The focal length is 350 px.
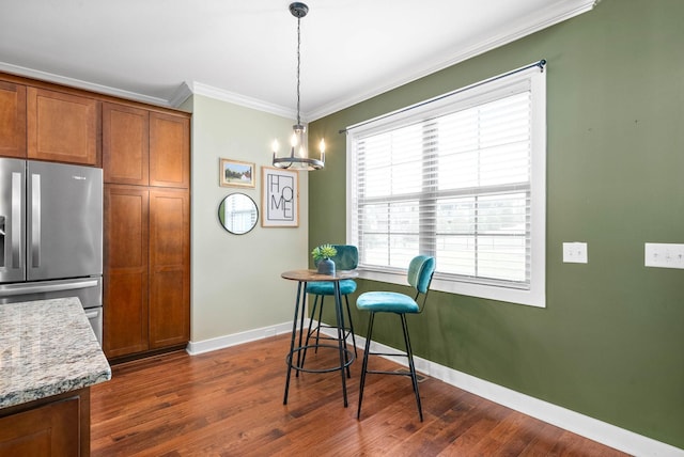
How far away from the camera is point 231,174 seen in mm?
3637

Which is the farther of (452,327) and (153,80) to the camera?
(153,80)

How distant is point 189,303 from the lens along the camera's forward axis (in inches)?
135

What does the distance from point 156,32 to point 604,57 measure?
115 inches

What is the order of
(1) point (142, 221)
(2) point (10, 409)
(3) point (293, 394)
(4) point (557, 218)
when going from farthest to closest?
(1) point (142, 221)
(3) point (293, 394)
(4) point (557, 218)
(2) point (10, 409)

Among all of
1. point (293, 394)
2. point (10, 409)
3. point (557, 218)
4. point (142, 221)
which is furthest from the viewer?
point (142, 221)

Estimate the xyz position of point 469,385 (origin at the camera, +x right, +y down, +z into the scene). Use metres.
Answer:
(0.96, 1.19, 2.60)

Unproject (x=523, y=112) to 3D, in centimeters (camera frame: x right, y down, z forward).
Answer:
(124, -79, 236)

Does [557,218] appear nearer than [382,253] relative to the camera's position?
Yes

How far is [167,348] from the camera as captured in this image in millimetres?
3338

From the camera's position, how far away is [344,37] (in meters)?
2.55

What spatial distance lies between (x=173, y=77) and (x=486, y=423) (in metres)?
3.77

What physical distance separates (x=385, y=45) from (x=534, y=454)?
112 inches

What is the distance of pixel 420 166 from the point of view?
3.04 m

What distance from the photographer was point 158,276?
3.27 m

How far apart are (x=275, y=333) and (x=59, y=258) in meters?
2.15

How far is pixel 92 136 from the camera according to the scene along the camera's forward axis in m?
2.92

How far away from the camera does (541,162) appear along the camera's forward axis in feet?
7.35

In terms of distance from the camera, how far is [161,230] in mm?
3291

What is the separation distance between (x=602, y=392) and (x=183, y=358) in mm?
3273

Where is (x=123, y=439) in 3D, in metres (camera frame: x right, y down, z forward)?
(-1.29, 1.24, 2.03)

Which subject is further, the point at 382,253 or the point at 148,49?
the point at 382,253

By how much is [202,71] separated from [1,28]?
1316 millimetres
